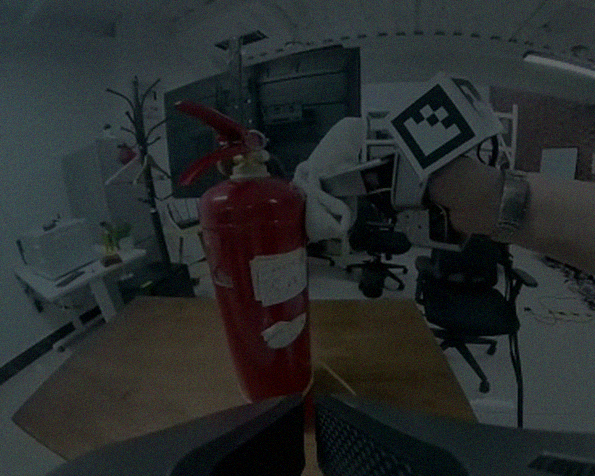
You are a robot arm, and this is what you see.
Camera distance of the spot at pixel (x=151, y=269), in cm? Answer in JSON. {"estimate_cm": 176}
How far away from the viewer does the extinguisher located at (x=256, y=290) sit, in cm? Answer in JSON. {"estimate_cm": 26}
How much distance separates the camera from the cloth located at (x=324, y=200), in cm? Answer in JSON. {"estimate_cm": 29}
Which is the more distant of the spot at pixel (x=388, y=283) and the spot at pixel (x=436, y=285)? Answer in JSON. {"estimate": "spot at pixel (x=388, y=283)"}
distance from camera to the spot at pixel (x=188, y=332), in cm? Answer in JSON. {"estimate_cm": 62}
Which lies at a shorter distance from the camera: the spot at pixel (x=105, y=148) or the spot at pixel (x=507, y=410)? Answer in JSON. {"estimate": "spot at pixel (x=507, y=410)"}
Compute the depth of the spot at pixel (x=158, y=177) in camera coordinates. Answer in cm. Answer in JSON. {"estimate_cm": 136}
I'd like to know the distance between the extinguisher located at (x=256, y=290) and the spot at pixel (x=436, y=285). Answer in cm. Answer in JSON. {"estimate_cm": 140}
